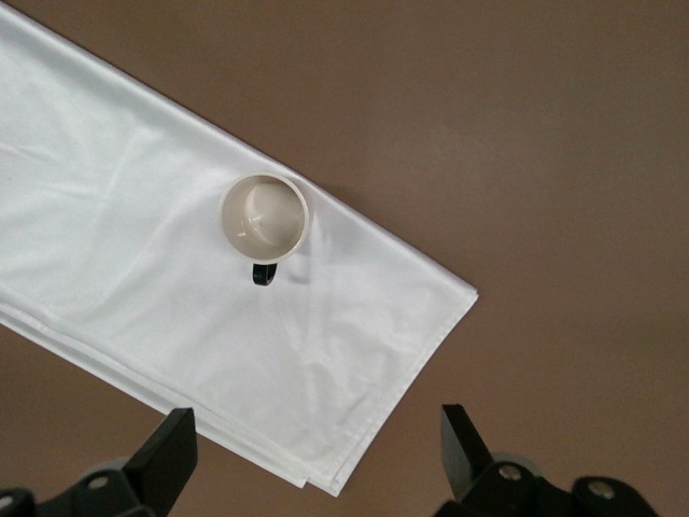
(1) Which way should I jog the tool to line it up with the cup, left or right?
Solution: left
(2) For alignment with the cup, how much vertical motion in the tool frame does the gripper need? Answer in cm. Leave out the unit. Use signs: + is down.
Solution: -8.1
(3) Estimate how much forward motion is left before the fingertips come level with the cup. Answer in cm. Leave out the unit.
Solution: 35.3
